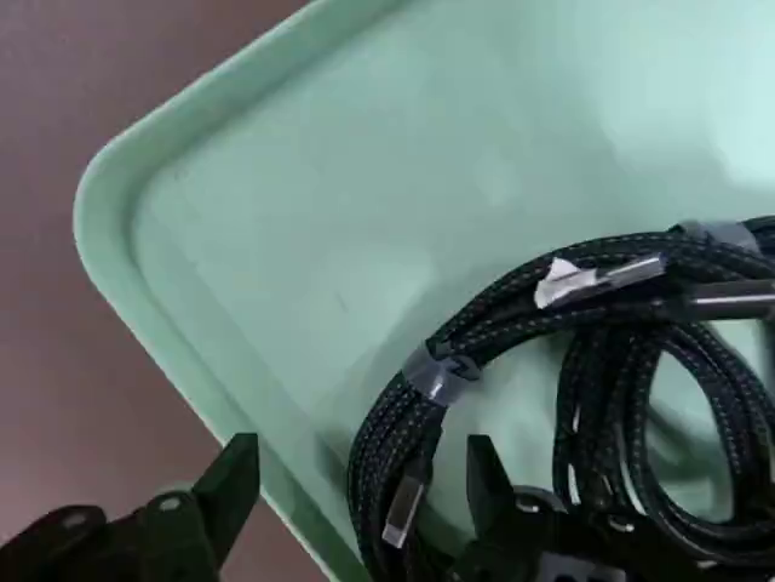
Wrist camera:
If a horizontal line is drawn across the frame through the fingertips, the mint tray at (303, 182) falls above it.
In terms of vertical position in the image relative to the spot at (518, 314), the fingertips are further down.
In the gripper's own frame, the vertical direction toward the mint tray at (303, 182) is up.
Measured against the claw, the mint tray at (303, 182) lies left.
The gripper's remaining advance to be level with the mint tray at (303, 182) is 1.4 centimetres.
